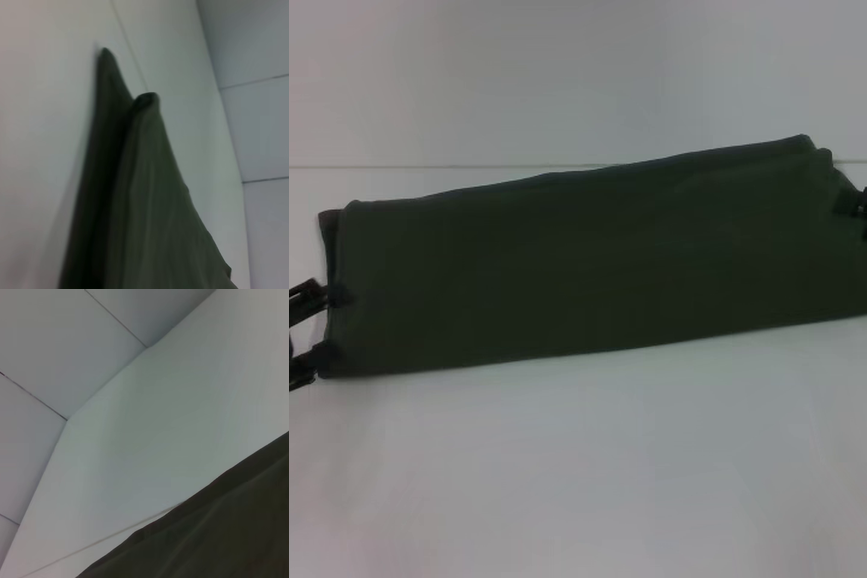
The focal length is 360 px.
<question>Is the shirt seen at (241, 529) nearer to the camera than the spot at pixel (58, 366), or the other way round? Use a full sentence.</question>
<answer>Of the spot at pixel (58, 366) and the shirt seen at (241, 529), the lower depth value goes to the shirt seen at (241, 529).</answer>
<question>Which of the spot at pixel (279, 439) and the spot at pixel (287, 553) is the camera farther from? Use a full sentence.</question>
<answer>Of the spot at pixel (279, 439) and the spot at pixel (287, 553), the camera is farther from the spot at pixel (279, 439).</answer>
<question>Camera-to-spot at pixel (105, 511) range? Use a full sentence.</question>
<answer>Along the camera's viewing axis, the spot at pixel (105, 511) is 610 mm out.</answer>
